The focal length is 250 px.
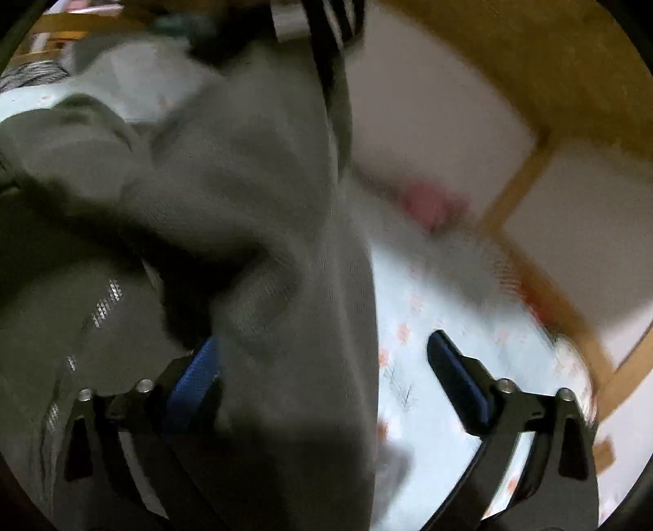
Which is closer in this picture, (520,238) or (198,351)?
(198,351)

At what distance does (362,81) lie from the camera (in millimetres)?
935

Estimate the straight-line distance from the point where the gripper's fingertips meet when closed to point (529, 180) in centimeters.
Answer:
142.7

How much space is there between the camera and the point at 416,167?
1.109 metres

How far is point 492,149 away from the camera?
39.98 inches

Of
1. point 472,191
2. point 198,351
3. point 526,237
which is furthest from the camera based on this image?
point 472,191

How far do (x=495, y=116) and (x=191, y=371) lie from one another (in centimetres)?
149.0

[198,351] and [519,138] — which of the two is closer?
[198,351]

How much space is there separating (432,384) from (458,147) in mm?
1184

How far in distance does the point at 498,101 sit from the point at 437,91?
0.372 meters

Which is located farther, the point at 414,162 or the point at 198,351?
the point at 414,162

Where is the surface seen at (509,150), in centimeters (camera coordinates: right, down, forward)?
(98.6, -60.8, 100.0)

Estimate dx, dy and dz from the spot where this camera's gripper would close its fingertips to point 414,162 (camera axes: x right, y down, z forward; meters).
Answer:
(0.417, -0.521, 0.971)

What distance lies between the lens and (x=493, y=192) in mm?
1121

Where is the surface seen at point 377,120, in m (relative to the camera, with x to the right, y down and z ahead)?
(0.234, -0.665, 1.024)

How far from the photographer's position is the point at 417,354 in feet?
0.983

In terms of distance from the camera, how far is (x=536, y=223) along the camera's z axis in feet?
2.766

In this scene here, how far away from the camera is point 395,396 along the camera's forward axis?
0.226m

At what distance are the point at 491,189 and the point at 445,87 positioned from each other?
0.590 meters

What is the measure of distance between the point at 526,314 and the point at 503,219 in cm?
70.8

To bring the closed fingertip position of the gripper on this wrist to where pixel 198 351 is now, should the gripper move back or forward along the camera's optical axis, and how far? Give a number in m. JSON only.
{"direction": "back", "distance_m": 0.046}

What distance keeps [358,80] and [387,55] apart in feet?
0.671

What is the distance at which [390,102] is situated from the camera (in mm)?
972

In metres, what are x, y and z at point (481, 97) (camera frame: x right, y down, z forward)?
(0.784, -0.844, 0.891)

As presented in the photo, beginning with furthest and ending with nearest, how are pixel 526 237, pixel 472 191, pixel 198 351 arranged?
pixel 472 191 > pixel 526 237 > pixel 198 351

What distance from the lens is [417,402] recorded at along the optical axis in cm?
23.0
